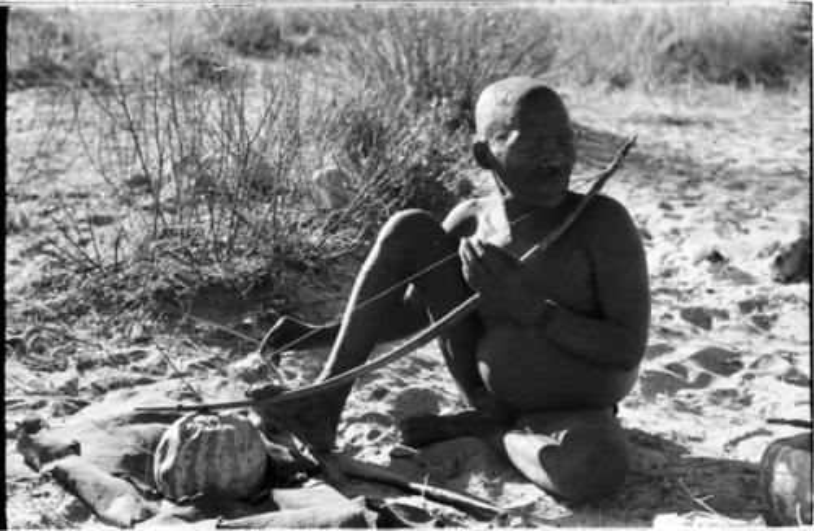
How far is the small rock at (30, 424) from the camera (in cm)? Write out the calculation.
Edge pixels: (14, 430), (47, 423)
True span ~ 9.9 cm
Span in pixels = sqrt((47 - 14)**2 + (430 - 423)**2) = 34 px
Focal length ~ 1370 px
Depth = focal length * true span / span in pixels = 1370 * 9.9 / 34 = 398.9 cm
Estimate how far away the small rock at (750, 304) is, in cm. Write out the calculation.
Edge pixels: (737, 307), (768, 301)
True span ~ 12.8 cm
Span in pixels = sqrt((768 - 737)**2 + (307 - 301)**2) = 32 px
Depth = focal length * true span / span in pixels = 1370 * 12.8 / 32 = 548.0 cm
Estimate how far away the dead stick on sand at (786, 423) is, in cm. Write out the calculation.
Edge pixels: (767, 419), (812, 425)
True span ~ 12.5 cm
Span in pixels = sqrt((812 - 767)**2 + (425 - 419)**2) = 45 px
Depth = focal length * true span / span in pixels = 1370 * 12.5 / 45 = 380.6 cm
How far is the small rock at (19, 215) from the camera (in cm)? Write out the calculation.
Edge pixels: (11, 201), (11, 234)
True span ~ 13.5 cm
Span in pixels = 234 - 201 = 33 px
Depth = focal length * true span / span in pixels = 1370 * 13.5 / 33 = 560.5 cm
